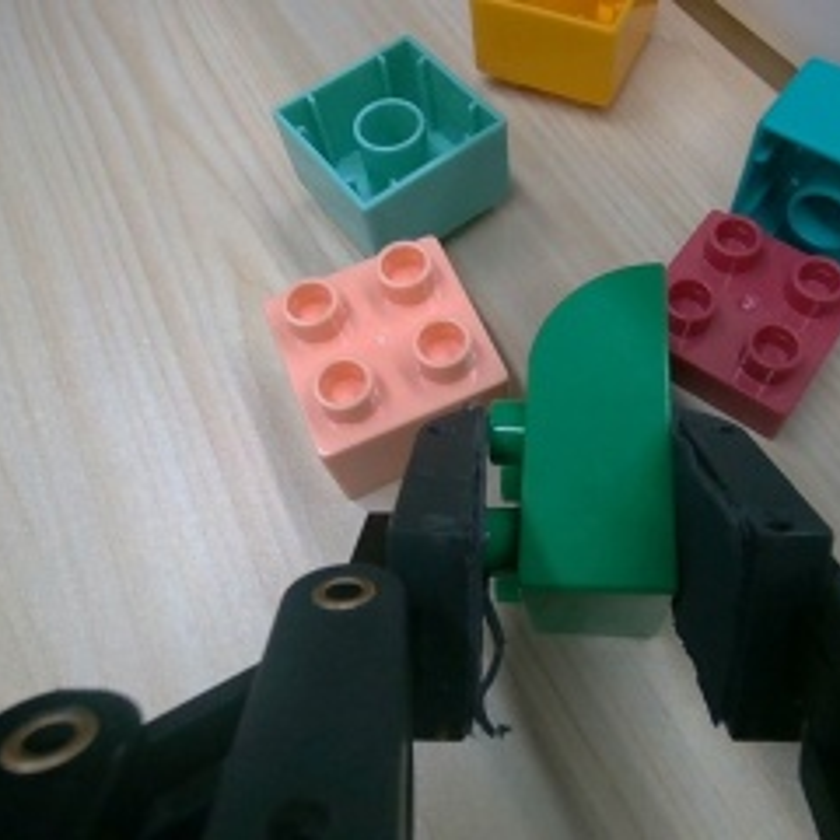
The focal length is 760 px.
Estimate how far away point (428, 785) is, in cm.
11.1
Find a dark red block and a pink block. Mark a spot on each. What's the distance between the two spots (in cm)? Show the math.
Dark red block: pixel (761, 316), depth ≈ 13.1 cm
Pink block: pixel (379, 358), depth ≈ 12.0 cm
Difference across the image ≈ 6.5 cm
Depth difference = 13.1 - 12.0 = 1.1 cm
Total distance = sqrt(difference across the image^2 + depth difference^2) = sqrt(6.5^2 + 1.1^2) = 6.6 cm
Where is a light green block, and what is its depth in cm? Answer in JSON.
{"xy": [393, 145], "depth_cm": 14.6}
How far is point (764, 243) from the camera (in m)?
0.14
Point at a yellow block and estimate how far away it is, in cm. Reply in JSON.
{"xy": [568, 40], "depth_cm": 15.1}
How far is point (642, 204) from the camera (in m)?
0.15
